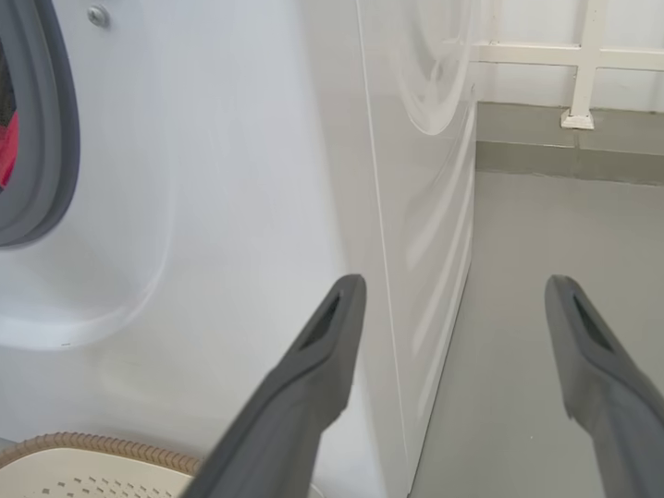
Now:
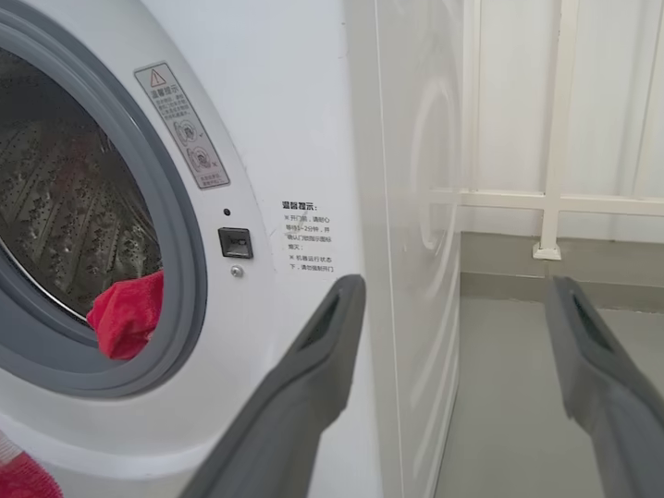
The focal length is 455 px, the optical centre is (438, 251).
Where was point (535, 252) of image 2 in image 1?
[564, 120]
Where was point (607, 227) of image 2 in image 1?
[648, 94]
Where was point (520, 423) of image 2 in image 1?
[540, 304]
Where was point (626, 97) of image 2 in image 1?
out of view
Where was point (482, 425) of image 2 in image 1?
[497, 305]
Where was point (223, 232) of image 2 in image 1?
out of view
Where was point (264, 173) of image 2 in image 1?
out of view
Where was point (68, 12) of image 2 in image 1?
out of view
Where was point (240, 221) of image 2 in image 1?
out of view
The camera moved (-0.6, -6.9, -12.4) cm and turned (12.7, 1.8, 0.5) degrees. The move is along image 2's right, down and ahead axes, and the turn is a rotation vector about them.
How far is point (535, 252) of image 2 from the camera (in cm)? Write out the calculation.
Match in image 1: (564, 120)
Lens distortion: small
Without the rotation = (564, 120) rotated by (-12.7, -1.8, -0.5) degrees = (544, 224)
Parallax in y = 224 - 252 = -28 px
Pixels from centre = 224 - 251 = -27 px
Depth = (focal length * move down - pixels from centre * move ahead) / parallax = (455 * (-6.9) - (-27) * (-12.4)) / (-28) = (-3139.5 - 334.8) / (-28) = -3474.3 / (-28) = 124.1 cm
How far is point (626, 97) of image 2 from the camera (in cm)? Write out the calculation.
Match in image 1: out of view, so can't triangulate
Depth ~ 118.3 cm
